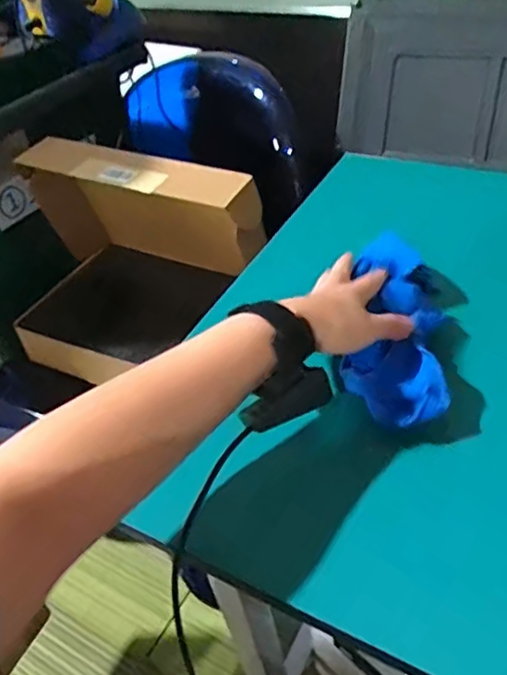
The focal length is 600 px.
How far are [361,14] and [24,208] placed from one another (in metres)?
0.758

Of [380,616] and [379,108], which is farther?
[379,108]

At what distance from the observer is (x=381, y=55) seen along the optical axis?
1.054 m

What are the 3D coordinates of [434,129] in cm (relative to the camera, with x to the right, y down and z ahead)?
(31.8, -36.6, 104.4)

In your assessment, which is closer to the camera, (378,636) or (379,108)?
(378,636)

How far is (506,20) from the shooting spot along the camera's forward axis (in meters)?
0.944

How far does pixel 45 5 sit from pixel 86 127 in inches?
9.68

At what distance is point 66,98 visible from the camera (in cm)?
117.8

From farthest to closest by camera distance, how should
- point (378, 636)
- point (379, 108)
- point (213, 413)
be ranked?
point (379, 108)
point (378, 636)
point (213, 413)

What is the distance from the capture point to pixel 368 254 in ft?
1.900

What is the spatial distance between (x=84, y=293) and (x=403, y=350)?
0.803 metres

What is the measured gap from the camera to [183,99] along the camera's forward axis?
4.894 ft

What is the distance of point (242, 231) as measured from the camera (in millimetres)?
832

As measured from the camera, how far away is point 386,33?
1042mm

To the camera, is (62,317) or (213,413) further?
(62,317)

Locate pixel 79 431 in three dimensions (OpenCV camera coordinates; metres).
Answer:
(-0.103, 0.056, 0.362)

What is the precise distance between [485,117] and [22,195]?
2.919 feet

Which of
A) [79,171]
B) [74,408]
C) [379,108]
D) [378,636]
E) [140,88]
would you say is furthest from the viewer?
[140,88]

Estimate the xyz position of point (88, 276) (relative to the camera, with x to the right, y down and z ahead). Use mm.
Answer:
(-316, -118, 1153)

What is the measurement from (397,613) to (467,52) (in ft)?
2.865

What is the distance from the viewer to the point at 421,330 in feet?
1.679

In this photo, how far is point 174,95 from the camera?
1441 millimetres

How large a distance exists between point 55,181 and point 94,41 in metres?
0.334
